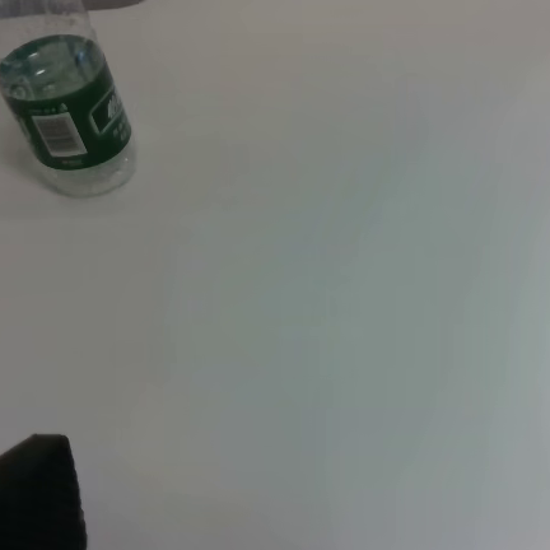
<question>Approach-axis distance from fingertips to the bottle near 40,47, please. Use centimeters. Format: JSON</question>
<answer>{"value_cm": 30.6}</answer>
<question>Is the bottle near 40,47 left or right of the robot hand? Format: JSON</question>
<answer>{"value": "left"}</answer>
